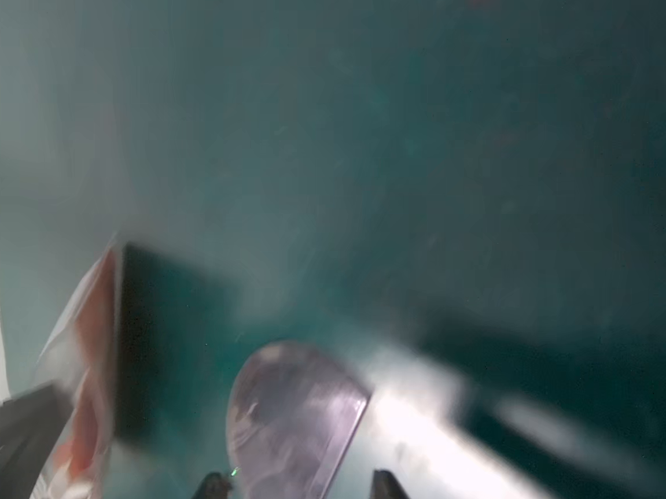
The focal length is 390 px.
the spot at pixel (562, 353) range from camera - 9.2cm
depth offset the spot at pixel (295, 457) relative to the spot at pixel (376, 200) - 2.8cm
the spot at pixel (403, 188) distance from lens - 11.2cm
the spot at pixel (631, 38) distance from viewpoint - 8.3cm
